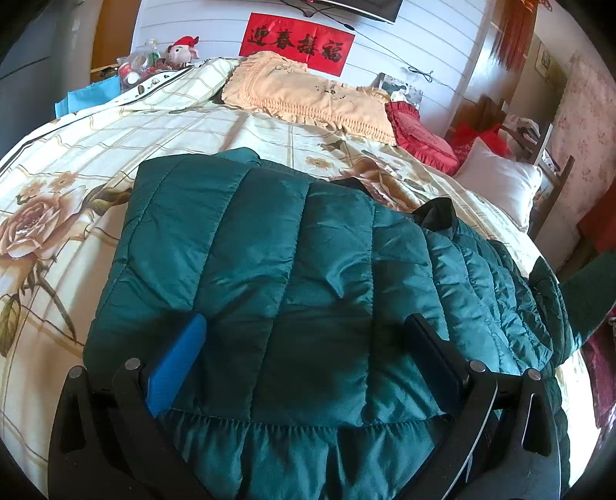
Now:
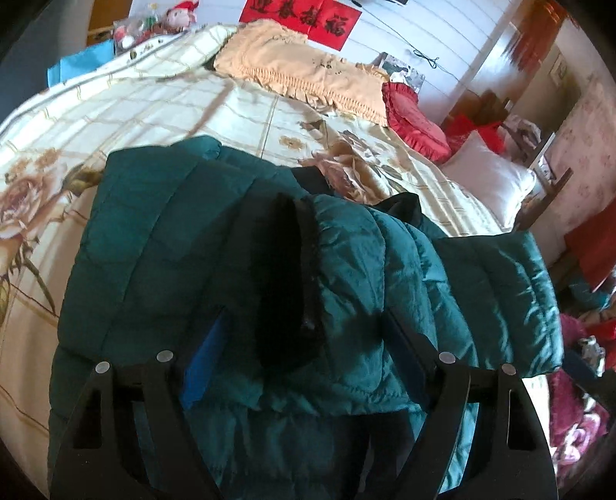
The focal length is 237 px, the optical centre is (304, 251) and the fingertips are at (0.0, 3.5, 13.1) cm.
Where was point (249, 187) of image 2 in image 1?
[307, 192]
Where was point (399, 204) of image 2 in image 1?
[434, 210]
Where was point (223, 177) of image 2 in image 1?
[280, 182]
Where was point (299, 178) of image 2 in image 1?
[347, 185]
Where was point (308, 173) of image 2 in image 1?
[350, 183]
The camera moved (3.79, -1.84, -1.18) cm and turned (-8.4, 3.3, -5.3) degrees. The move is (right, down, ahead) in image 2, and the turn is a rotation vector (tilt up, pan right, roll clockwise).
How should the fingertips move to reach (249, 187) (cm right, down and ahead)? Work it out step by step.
Match in image 1: (307, 192)
Lens distortion: small
With the camera's turn undone = (307, 192) rotated by (8.4, -3.3, 5.3) degrees = (301, 153)
Shift in x = 301 - 249 = 52 px
Pixels from centre = 301 - 304 = -3 px
Depth = (focal length * move right - pixels from centre * move ahead) / shift = (237 * 3.79 - (-3) * (-1.18)) / 52 = (898.23 - 3.54) / 52 = 894.69 / 52 = 17.2 cm
Right of the camera ≈ -4.2 cm
Down from the camera ≈ -4.8 cm
From the fingertips = (right, down, depth) - fingertips = (-4.2, -4.8, 17.2) - (0.0, 3.5, 13.1) = (-4.2, -8.3, 4.1) cm
If I closed now, would that point be between the fingertips? no
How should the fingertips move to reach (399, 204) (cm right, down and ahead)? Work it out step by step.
Match in image 1: (434, 210)
Lens distortion: too large to triangulate
Estimated depth ≈ 27.6 cm
Right of the camera ≈ 11.9 cm
Down from the camera ≈ -5.8 cm
From the fingertips = (right, down, depth) - fingertips = (11.9, -5.8, 27.6) - (0.0, 3.5, 13.1) = (11.9, -9.3, 14.5) cm
If I closed now, would that point be between the fingertips? no
